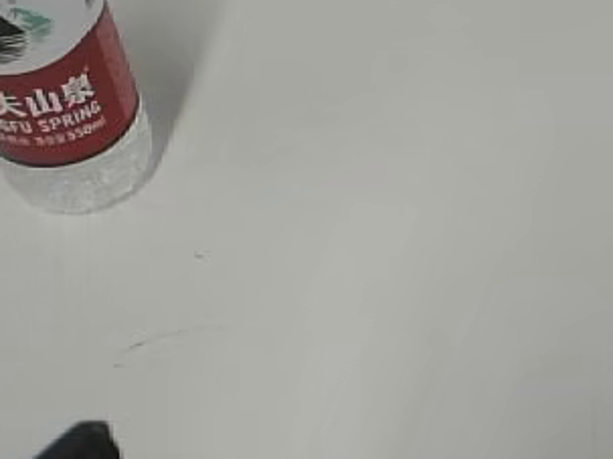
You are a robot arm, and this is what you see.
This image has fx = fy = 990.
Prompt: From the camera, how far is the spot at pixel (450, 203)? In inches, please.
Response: 16.6 in

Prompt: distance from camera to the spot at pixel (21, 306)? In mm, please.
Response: 411 mm

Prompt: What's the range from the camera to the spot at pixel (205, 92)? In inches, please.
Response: 18.7 in

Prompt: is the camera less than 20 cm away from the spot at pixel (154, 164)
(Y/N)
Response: N

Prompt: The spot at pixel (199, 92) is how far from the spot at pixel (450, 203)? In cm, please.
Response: 13.4 cm

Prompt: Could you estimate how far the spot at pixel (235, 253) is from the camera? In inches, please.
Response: 16.4 in

